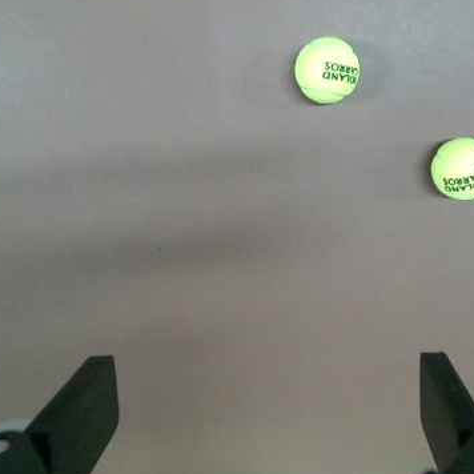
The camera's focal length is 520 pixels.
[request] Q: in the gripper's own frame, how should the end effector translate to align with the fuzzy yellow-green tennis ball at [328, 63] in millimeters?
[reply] 40 right, 130 up
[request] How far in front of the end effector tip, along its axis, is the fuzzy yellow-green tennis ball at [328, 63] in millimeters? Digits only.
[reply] 368
